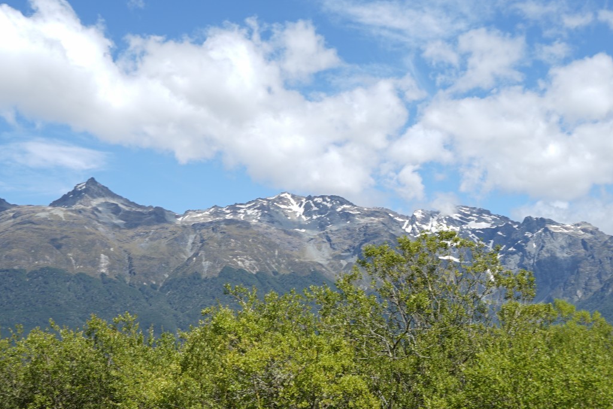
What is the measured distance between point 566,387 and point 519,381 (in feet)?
3.95

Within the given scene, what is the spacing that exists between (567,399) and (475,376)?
109 inches

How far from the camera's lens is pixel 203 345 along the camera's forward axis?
2207 centimetres

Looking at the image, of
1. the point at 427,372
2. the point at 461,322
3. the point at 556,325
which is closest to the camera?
the point at 427,372

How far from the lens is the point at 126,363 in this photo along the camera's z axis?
29.4m

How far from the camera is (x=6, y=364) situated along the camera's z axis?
31.3 metres

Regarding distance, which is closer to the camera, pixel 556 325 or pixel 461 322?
pixel 461 322

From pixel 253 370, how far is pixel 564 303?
31793mm

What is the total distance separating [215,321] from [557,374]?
12.7m

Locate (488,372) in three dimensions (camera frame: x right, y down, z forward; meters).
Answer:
(5.08, 4.70, 15.40)

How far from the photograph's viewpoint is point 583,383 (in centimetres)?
1411

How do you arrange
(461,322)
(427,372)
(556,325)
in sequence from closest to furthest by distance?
(427,372) → (461,322) → (556,325)

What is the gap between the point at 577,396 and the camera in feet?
45.9

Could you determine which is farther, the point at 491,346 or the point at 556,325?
the point at 556,325

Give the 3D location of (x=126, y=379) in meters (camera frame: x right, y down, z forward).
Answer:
(-8.08, 8.06, 26.15)

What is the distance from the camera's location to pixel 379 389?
18.2m

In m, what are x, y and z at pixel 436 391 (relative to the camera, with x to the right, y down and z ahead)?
(4.20, 6.10, 17.90)

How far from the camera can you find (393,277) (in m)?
24.6

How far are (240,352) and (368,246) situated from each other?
971 centimetres

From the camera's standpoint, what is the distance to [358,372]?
711 inches

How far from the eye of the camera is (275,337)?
1545 centimetres

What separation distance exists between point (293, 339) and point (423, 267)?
475 inches
